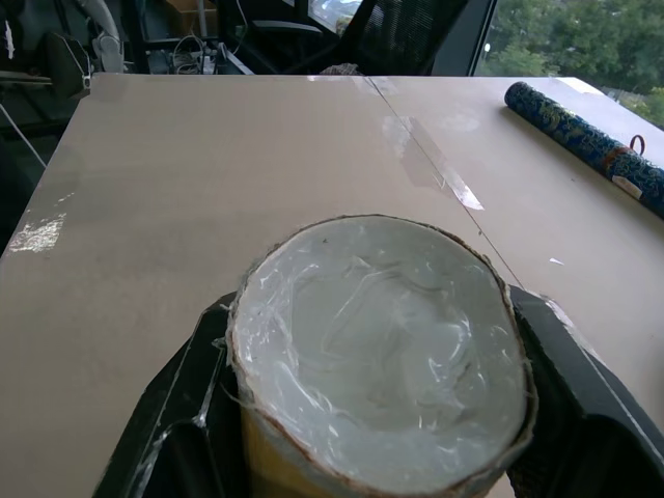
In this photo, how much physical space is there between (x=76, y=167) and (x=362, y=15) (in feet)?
3.152

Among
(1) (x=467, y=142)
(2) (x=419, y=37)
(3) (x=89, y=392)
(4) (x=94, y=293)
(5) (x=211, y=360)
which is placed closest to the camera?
(5) (x=211, y=360)

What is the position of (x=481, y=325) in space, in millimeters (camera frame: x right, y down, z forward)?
(26, 13, 68)

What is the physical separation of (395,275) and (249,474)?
0.042 m

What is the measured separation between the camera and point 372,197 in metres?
0.401

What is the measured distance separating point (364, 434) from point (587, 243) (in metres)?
0.400

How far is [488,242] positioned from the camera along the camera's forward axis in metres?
0.369

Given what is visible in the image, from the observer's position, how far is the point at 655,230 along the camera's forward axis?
40.3 cm

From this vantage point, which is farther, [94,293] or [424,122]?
[424,122]

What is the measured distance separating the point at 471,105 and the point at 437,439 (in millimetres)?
603

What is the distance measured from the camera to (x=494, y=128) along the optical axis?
537 millimetres

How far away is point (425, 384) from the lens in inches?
2.54

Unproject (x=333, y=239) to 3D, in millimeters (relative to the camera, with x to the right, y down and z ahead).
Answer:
(1, -2, 79)

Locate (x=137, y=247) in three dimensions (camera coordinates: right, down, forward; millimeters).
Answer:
(-149, -1, 324)

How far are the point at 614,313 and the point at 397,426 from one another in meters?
0.335

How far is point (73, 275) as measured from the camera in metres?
0.300

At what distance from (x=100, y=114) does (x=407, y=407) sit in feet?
1.657

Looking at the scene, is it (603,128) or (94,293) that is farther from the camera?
(603,128)

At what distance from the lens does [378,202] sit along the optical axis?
0.396 m

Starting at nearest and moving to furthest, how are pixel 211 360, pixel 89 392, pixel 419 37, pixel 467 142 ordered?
pixel 211 360 < pixel 89 392 < pixel 467 142 < pixel 419 37

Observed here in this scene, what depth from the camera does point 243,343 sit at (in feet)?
0.212

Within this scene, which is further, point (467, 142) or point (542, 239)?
point (467, 142)

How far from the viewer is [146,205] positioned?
36.0cm
